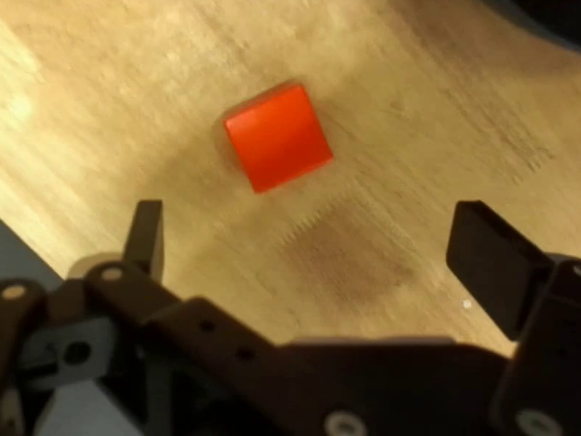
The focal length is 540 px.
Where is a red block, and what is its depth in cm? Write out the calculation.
Location: (274, 128)
Opposite edges: (259, 97), (296, 177)
Span in the image = √((296 − 259)² + (177 − 97)²) = 88 px
Physical span ≈ 3.8 cm
Distance from the camera = focal length × physical span ÷ span in the image = 540 × 3.8 ÷ 88 = 23.3 cm
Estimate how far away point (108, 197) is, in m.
0.26
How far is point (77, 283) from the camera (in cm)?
11.7
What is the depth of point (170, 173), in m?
0.26
